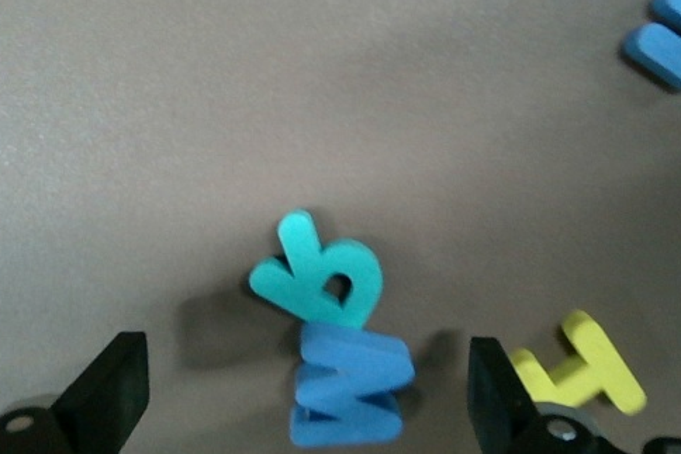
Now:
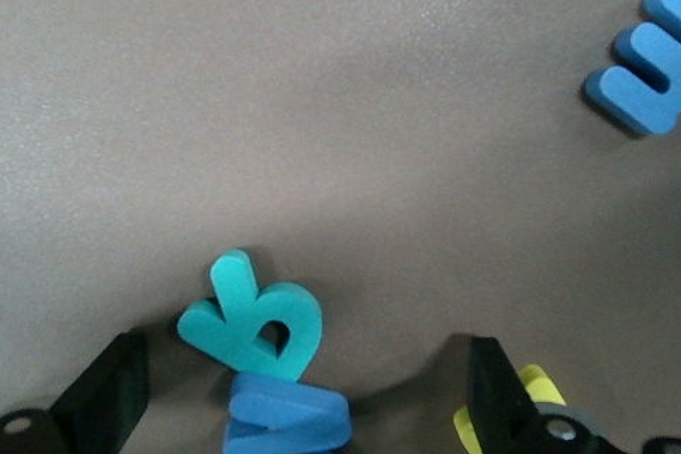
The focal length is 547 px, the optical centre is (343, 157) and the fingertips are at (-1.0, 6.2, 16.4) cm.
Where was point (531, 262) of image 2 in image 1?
[575, 214]
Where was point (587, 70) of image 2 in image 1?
[625, 30]
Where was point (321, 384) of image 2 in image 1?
[383, 330]
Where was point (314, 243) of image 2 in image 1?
[370, 202]
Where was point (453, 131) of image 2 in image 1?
[498, 92]
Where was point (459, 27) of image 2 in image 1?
out of view
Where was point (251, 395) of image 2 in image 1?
[319, 342]
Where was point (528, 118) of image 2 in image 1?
[569, 78]
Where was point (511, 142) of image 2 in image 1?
[553, 101]
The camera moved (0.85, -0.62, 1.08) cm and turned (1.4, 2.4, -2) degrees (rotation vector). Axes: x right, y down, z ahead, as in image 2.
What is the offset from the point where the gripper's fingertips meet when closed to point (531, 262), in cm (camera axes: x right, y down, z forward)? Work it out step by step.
In image 1: (575, 214)
Lens distortion: small
Corrected for the turn = (575, 214) rotated by (-1.4, -2.4, 2) degrees = (547, 234)
Disparity in y = 234 - 262 = -28 px
Pixels from centre = 234 - 157 = 77 px
Depth = (focal length * move down - pixels from centre * move ahead) / disparity = (547 * (-0.62) - 77 * 1.08) / (-28) = (-339.14 - 83.16) / (-28) = -422.3 / (-28) = 15.1 cm
Right of the camera = (x - centre x) * depth / focal length = (531 - 343) * 15.1 / 547 = 5.2 cm
Down from the camera = (y - centre y) * depth / focal length = (262 - 157) * 15.1 / 547 = 2.9 cm
Offset = (right, down, depth) - fingertips = (5.2, 2.9, 15.1) - (-1.0, 6.2, 16.4) = (6.2, -3.3, -1.3) cm
Between the fingers? no
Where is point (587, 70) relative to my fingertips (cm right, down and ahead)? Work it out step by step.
In image 1: (625, 30)
Lens distortion: small, but the point shifts too little to triangulate reliably
Estimated depth ~ 14.8 cm
Right of the camera = (x - centre x) * depth / focal length = (587 - 343) * 14.8 / 547 = 6.6 cm
Down from the camera = (y - centre y) * depth / focal length = (70 - 157) * 14.8 / 547 = -2.4 cm
Offset = (right, down, depth) - fingertips = (6.6, -2.4, 14.8) - (-1.0, 6.2, 16.4) = (7.6, -8.6, -1.6) cm
Between the fingers? no
